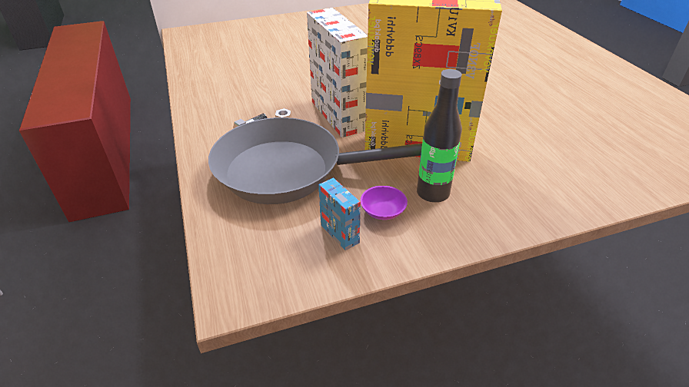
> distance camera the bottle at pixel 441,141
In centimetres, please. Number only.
74.5
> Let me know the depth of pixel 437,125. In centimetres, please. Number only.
73.5
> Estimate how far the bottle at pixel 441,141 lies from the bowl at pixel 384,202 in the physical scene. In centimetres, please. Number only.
15.1
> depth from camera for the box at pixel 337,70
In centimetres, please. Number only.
89.5
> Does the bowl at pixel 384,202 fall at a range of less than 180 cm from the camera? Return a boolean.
True
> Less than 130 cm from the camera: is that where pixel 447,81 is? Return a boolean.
True
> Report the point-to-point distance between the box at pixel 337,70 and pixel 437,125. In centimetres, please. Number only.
25.9
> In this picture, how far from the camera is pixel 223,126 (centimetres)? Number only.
102.0
